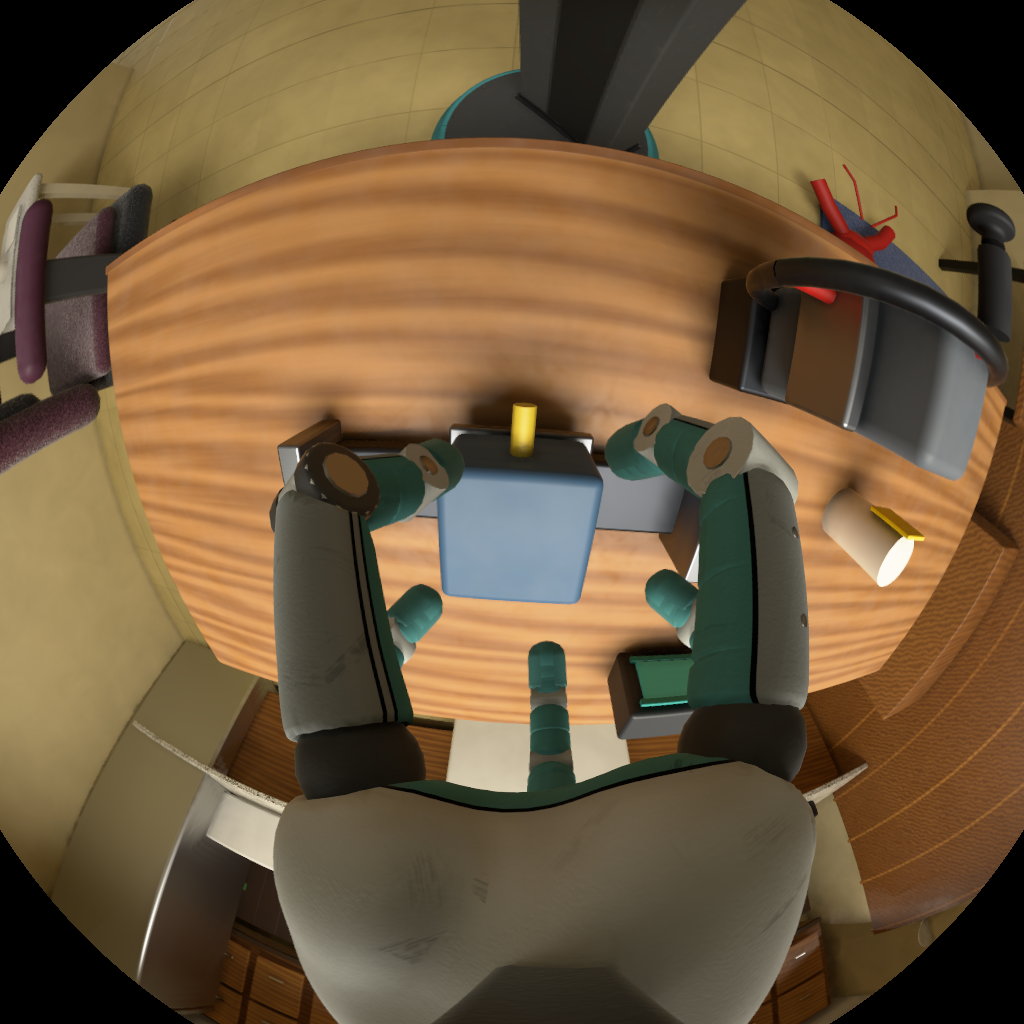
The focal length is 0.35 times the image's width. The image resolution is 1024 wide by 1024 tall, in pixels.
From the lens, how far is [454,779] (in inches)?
60.30

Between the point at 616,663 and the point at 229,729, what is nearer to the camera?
the point at 616,663

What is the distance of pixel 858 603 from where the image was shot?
0.435 metres

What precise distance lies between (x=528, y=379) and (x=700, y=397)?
16.5cm

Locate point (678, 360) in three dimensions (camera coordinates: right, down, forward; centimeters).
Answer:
(15.1, -13.8, 28.7)

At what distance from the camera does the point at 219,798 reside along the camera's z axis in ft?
3.824

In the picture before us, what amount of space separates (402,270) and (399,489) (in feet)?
0.914

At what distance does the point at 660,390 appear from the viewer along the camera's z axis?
30.1cm

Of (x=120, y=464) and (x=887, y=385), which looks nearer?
(x=887, y=385)

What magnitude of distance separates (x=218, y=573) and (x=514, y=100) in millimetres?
1197

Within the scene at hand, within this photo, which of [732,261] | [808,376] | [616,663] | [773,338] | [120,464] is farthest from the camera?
[120,464]

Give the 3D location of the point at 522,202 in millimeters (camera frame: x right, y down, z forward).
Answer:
(9, -258, 226)

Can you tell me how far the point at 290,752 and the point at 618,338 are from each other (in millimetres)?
2546

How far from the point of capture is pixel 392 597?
429 millimetres

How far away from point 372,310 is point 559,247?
171mm

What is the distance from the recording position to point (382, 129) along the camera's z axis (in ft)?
2.135

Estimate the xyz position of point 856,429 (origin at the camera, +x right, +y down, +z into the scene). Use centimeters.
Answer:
(18.9, -4.5, 13.1)

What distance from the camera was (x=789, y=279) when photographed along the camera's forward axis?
0.117 meters

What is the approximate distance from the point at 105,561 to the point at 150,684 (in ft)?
3.233

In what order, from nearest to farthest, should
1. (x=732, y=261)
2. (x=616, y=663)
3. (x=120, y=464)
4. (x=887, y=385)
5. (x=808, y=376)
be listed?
(x=887, y=385) → (x=808, y=376) → (x=732, y=261) → (x=616, y=663) → (x=120, y=464)

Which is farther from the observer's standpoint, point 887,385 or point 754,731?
point 887,385

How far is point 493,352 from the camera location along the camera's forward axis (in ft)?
0.959

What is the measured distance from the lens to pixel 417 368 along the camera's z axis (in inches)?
11.80
